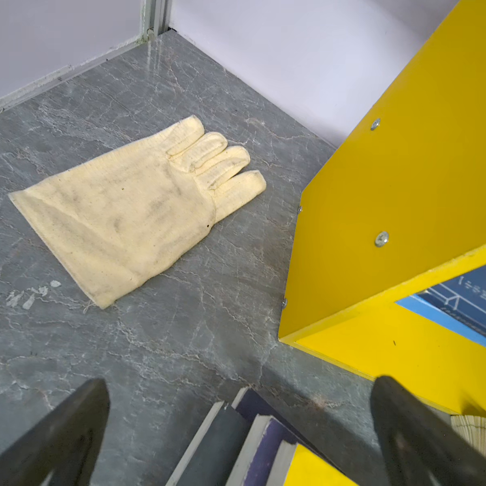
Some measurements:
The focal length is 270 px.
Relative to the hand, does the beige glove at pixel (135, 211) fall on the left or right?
Left
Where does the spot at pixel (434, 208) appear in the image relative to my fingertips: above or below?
Above
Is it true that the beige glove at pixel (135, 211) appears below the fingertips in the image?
No
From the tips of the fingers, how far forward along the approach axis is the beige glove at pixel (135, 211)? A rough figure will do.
20 centimetres
